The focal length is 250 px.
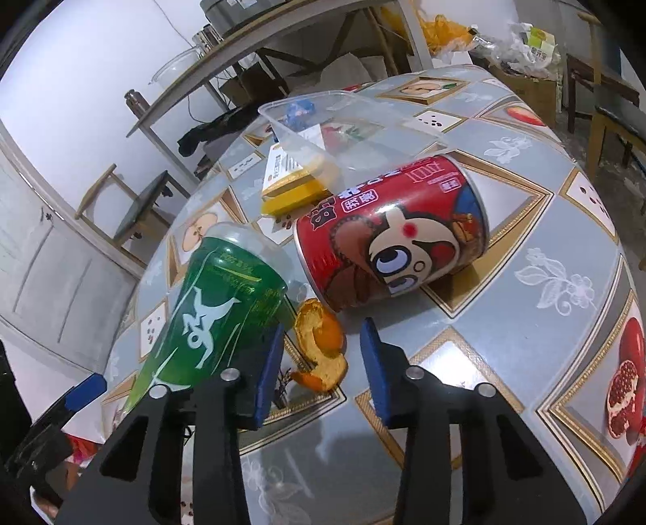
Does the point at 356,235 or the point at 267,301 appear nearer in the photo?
the point at 356,235

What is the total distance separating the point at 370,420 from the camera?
11.2cm

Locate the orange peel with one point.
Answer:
(323, 347)

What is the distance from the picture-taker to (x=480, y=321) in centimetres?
11.5

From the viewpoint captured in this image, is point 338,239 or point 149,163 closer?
point 338,239

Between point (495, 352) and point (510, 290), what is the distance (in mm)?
38

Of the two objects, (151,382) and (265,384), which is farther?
(151,382)

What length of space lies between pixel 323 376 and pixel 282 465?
0.212 feet

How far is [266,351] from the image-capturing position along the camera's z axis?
94mm

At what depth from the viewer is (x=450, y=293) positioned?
5.21 inches

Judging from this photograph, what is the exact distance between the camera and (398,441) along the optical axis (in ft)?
0.33

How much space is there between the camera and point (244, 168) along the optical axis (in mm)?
369

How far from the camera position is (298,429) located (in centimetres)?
12.4

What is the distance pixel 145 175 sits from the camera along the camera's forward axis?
1176 millimetres

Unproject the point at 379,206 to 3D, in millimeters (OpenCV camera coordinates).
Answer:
(26, -26, 105)

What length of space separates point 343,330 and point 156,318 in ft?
0.77

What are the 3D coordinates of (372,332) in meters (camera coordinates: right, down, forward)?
(0.023, 0.029, 0.104)

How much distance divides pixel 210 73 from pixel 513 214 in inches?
34.52
